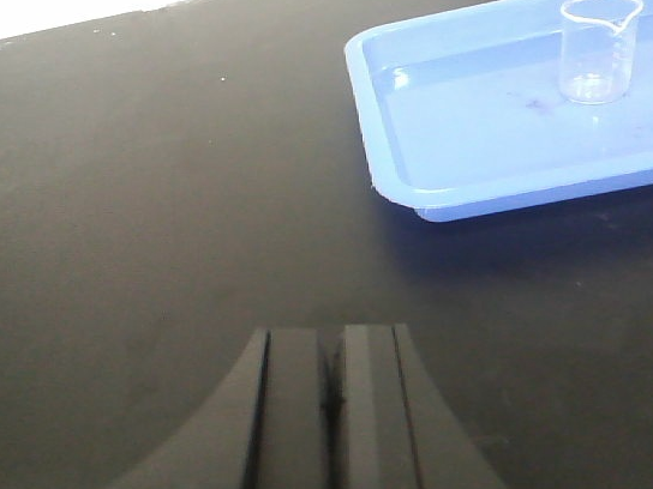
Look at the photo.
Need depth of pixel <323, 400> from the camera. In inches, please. 3.6 in.
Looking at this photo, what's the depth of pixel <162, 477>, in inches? 2.8 in.
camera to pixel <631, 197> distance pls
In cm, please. 31.1 cm.
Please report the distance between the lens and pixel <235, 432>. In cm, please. 8.1 cm.
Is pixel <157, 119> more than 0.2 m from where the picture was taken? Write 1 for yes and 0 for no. 1
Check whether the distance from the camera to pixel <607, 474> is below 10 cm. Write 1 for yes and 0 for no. 0
